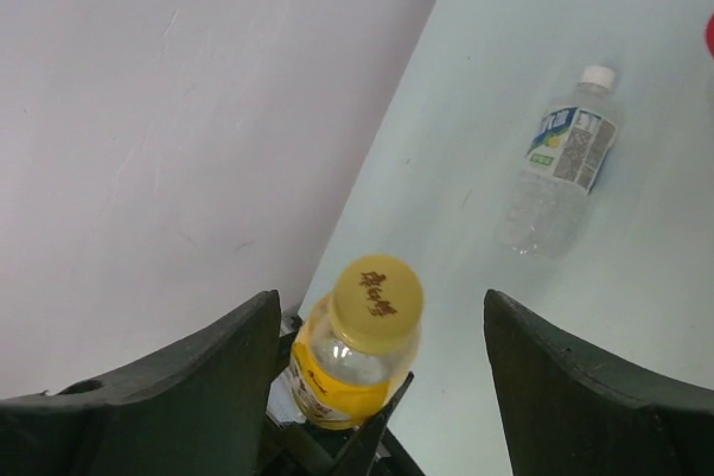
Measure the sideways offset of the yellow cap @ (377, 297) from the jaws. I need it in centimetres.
0.1 cm to the left
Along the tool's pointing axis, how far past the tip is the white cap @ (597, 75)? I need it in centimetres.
about 33.3 cm
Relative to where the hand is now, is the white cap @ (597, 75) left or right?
right
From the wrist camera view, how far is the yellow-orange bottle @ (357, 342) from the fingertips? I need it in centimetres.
about 1.5 cm
